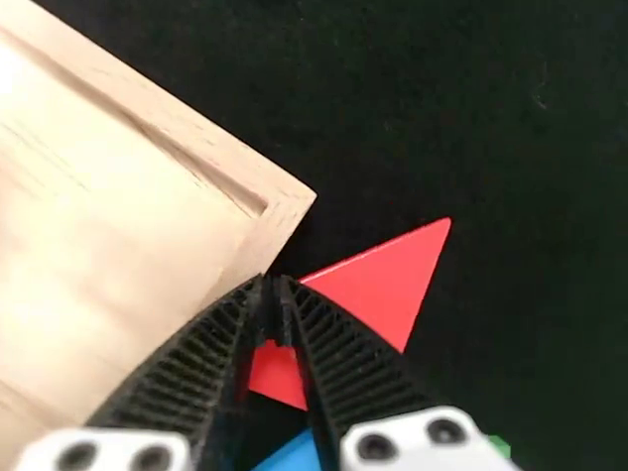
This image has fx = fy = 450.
depth reading for the surface at x=279, y=419: 133 mm
the surface at x=252, y=14 depth from viewpoint: 130 mm
the surface at x=86, y=340 camera depth: 122 mm
distance from camera to the surface at x=250, y=92: 130 mm
